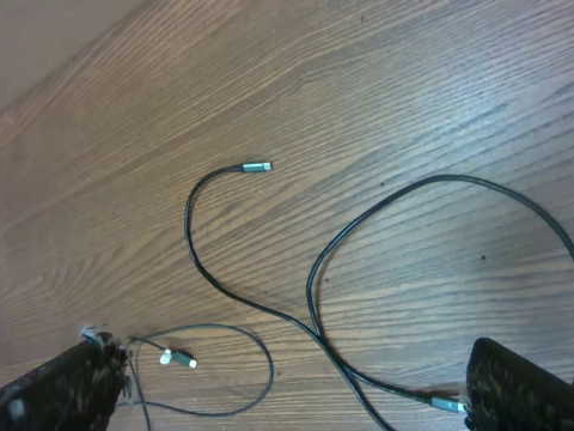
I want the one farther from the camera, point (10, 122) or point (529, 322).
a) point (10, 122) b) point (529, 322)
a)

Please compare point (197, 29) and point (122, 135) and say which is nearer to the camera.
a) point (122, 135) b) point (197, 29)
b)

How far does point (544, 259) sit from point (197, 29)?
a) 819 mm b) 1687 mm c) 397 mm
c)

